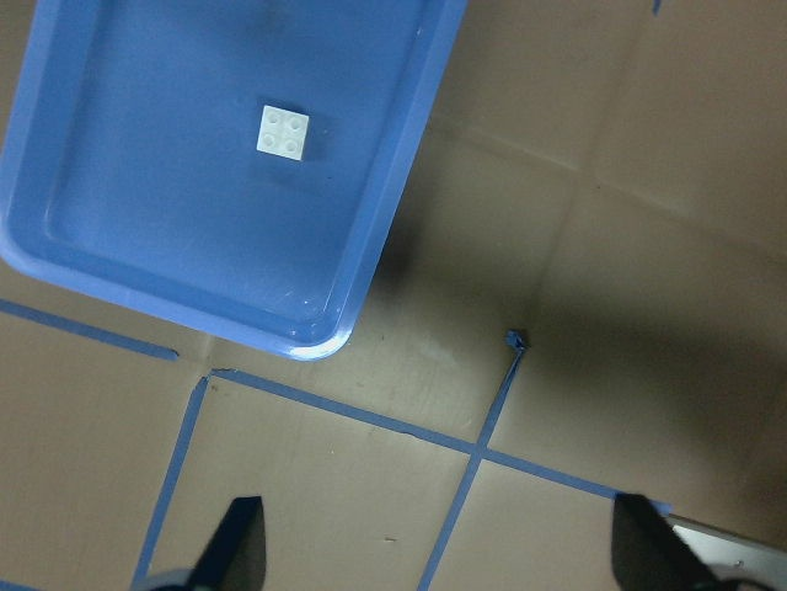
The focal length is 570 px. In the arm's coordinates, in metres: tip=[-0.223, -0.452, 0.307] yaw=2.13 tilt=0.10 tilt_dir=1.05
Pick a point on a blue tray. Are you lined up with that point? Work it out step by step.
Blue tray: at (143, 202)
Spot straight below the gripper: (394, 296)
Gap right in the picture ≈ -0.192 m
Gap up in the picture ≈ 0.078 m
Picture right, in the arm's axes = (cos(yaw), sin(yaw)) = (cos(2.13), sin(2.13)) = (-0.531, 0.848)
Picture up, in the arm's axes = (-sin(yaw), cos(yaw)) = (-0.848, -0.531)
Move = gap right × picture right + gap up × picture up = -0.192 × (-0.531, 0.848) + 0.078 × (-0.848, -0.531) = (0.036, -0.204) m
Goal = tip + move = (-0.223, -0.452) + (0.036, -0.204) = (-0.187, -0.656) m
Distance to move = √(0.036² + (-0.204)²) = 0.207 m
Lined up (within 0.02 m)? 0.207 ≥ 0.02, so no
